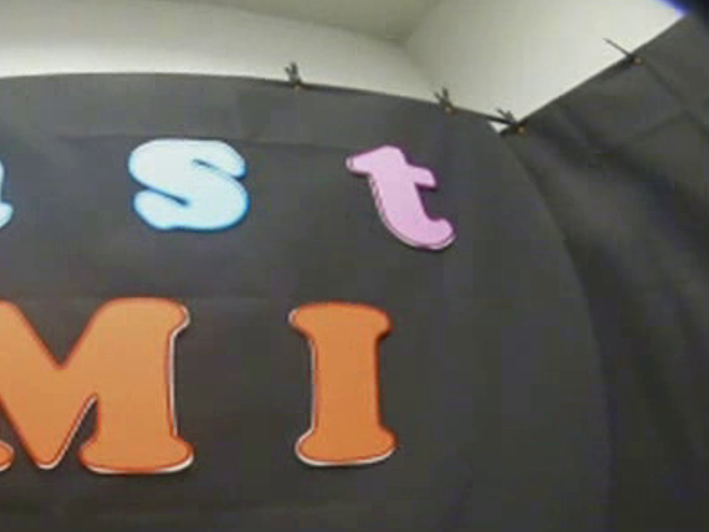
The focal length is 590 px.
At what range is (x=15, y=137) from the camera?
2.542 feet

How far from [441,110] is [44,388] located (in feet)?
3.051

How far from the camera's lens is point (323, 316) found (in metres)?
0.829

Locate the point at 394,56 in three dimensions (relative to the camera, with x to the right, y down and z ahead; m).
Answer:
(0.271, -0.977, 2.329)

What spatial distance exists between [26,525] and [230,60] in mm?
1773

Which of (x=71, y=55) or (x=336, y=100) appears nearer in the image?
(x=336, y=100)

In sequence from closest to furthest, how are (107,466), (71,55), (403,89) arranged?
(107,466)
(71,55)
(403,89)

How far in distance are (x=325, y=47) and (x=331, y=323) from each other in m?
1.686

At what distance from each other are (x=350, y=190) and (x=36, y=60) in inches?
48.79

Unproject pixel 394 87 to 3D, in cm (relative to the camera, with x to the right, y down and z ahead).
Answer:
(22.9, -78.2, 222.3)

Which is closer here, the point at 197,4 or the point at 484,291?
the point at 484,291

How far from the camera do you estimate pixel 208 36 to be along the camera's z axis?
1917 millimetres

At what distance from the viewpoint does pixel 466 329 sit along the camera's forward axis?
0.938 m

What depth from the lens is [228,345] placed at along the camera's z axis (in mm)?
755

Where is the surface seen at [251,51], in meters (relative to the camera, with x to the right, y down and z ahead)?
(-0.257, -0.866, 1.967)

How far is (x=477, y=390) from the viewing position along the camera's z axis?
2.969 feet

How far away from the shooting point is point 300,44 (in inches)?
82.80

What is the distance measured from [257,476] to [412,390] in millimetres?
273

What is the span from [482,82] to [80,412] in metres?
1.886

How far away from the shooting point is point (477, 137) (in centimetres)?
116.6

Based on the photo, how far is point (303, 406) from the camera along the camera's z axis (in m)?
0.767

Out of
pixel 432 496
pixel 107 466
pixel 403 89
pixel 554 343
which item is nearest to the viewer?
pixel 107 466

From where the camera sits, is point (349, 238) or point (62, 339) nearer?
point (62, 339)
